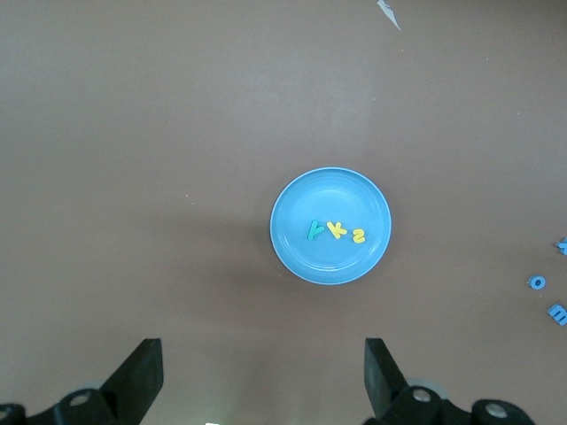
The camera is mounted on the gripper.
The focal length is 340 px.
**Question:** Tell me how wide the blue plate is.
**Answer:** 19.7 cm.

